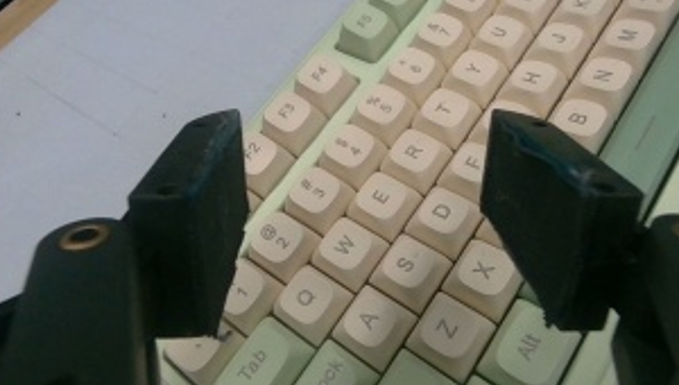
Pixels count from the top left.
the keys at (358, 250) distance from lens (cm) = 14.5
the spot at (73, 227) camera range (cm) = 7.8
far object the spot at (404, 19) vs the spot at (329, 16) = spot at (329, 16)
